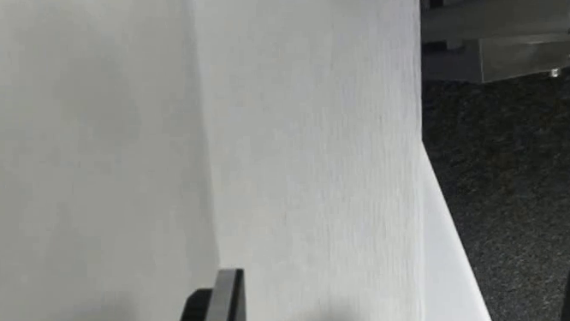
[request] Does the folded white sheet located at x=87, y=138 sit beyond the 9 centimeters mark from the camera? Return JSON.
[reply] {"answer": true}
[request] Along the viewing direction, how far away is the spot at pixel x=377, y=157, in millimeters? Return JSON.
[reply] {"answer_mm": 193}
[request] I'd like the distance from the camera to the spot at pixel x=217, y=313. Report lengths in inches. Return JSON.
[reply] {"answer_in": 5}
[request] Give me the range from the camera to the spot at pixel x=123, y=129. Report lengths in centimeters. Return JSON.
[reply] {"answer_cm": 17}
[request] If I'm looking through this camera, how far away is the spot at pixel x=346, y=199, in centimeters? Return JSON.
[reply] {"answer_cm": 19}
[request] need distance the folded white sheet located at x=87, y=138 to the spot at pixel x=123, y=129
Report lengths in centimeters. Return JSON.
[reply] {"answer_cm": 1}
